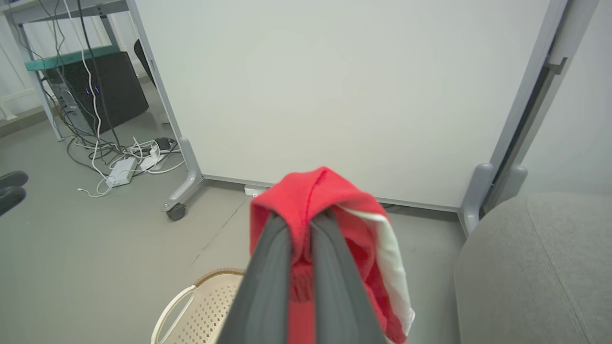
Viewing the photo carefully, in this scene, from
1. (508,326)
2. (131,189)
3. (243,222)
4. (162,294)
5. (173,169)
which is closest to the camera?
(508,326)

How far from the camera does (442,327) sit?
0.507 metres

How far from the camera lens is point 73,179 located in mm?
1122

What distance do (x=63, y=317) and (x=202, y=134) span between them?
0.636 meters

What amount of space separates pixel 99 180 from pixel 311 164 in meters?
1.067

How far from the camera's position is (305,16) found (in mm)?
527

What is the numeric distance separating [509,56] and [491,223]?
0.350 metres

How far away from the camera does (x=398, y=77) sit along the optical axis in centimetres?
54.3

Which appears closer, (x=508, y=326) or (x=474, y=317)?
(x=508, y=326)

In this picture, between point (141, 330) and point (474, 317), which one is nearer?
point (474, 317)

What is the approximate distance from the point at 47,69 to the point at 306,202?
187.5 cm

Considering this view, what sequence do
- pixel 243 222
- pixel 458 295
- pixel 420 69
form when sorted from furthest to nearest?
pixel 243 222
pixel 420 69
pixel 458 295

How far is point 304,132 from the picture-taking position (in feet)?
2.285

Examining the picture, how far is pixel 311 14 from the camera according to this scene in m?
0.521

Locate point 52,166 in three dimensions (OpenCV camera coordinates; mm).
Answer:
(-1428, -25, 1255)

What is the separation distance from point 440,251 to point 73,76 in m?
1.992

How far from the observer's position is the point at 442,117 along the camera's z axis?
564mm

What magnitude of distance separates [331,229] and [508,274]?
0.376 m

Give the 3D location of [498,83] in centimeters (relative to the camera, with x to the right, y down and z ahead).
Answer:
(42.5, -19.0, 49.2)

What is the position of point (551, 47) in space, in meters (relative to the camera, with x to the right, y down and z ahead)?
(0.495, -0.248, 0.435)

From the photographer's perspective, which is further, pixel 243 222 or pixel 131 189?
pixel 131 189

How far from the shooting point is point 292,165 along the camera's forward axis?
77.9cm

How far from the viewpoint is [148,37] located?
66.2 centimetres
